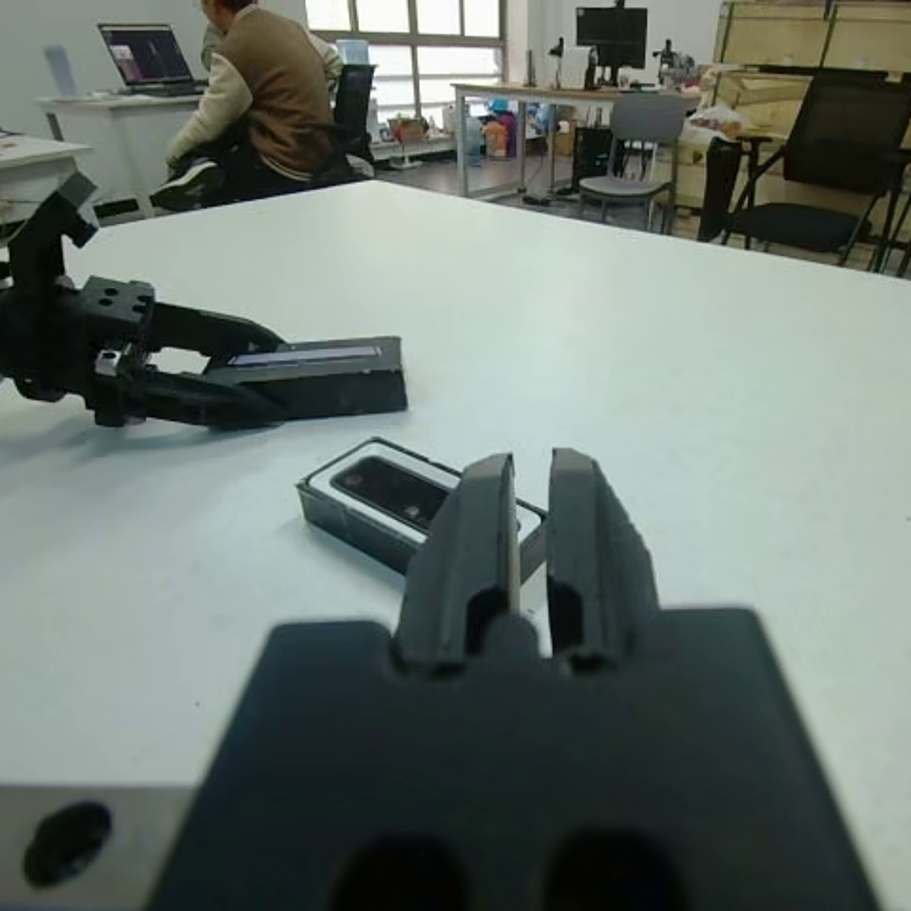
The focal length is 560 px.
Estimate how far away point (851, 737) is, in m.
0.178
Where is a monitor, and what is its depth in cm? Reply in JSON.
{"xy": [613, 29], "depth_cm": 337.9}
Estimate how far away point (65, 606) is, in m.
0.212
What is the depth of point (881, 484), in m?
0.290
